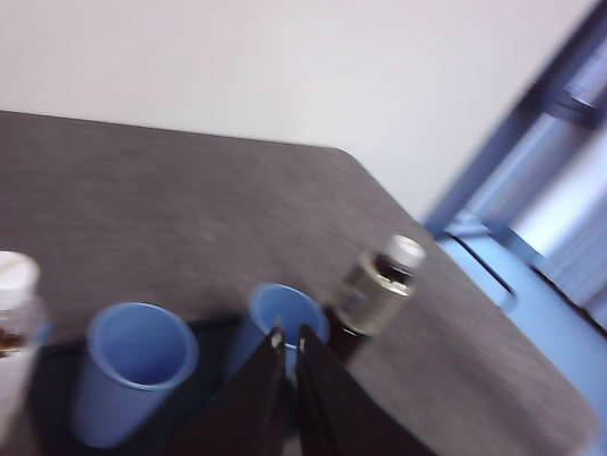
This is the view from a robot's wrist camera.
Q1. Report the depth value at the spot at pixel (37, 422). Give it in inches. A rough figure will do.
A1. About 17in from the camera.

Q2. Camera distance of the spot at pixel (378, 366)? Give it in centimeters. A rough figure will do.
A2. Depth: 72cm.

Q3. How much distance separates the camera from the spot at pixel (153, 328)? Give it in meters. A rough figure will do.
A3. The camera is 0.45m from the spot at pixel (153, 328).

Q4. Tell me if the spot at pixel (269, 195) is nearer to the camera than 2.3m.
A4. Yes.

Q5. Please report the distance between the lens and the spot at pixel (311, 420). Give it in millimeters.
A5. I'd say 94mm.

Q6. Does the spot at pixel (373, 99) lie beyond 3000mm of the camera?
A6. No.

